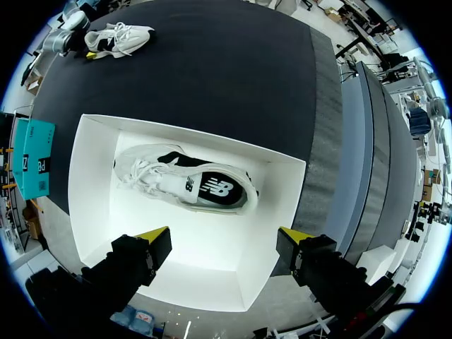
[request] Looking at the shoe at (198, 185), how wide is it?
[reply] 83 millimeters
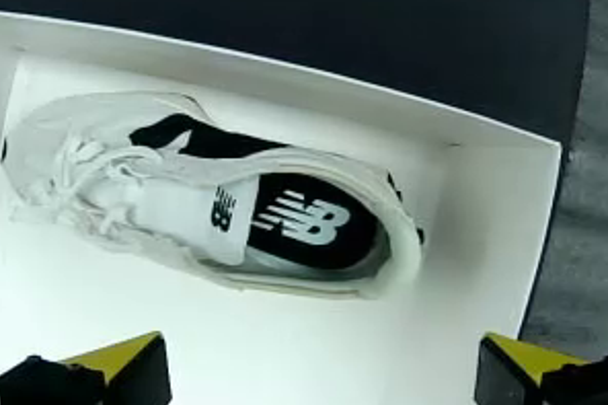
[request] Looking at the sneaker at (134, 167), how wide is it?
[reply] 83 millimeters
